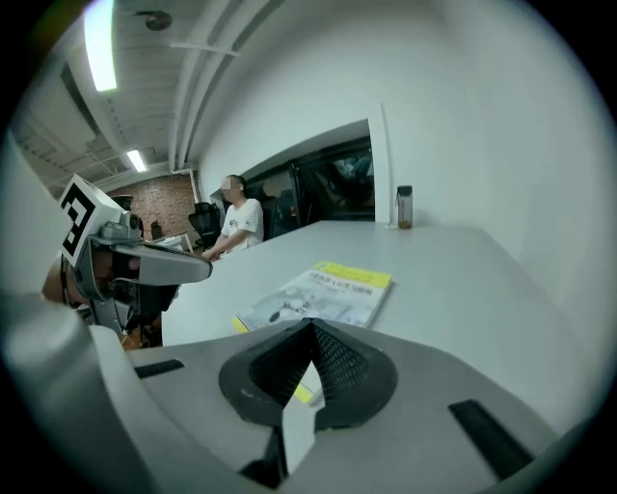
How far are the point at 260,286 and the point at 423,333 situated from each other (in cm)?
33.3

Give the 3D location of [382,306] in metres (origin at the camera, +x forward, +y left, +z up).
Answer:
(0.221, -0.117, -0.098)

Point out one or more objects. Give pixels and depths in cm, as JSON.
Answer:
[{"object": "book", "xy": [323, 295], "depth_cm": 25.9}]

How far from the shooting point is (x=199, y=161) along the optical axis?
2742 mm

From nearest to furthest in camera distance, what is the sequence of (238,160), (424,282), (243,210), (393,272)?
1. (424,282)
2. (393,272)
3. (243,210)
4. (238,160)

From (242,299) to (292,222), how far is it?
5.035 ft

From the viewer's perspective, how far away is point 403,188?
0.567m

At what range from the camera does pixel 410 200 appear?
571 millimetres

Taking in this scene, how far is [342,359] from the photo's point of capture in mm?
63

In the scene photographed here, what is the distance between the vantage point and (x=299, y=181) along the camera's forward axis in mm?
1466

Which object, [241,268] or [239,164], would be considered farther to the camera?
[239,164]

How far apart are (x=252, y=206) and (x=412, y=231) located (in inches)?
42.29

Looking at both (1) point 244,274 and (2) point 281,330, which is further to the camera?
(1) point 244,274

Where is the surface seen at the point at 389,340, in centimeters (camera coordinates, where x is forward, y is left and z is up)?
(6.3, -4.0, -4.8)

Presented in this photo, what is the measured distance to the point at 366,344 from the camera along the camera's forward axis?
0.060 metres

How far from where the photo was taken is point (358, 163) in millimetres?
1043

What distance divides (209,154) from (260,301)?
326.6 centimetres

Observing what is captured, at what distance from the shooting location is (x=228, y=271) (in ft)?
1.436
